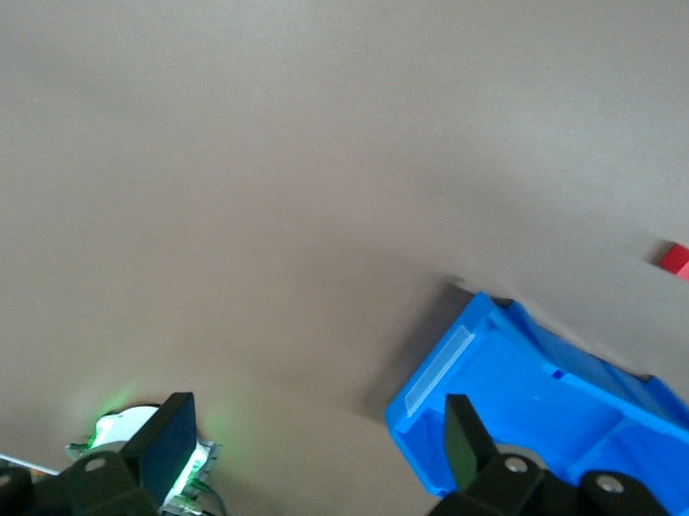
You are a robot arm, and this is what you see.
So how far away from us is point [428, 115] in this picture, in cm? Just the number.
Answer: 52.4
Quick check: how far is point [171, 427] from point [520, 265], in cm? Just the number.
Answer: 54.8
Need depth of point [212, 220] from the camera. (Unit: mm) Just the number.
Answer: 587
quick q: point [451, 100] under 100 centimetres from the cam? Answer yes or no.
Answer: yes
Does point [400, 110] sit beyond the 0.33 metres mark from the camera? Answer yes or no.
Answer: yes
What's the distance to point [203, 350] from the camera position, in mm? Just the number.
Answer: 664
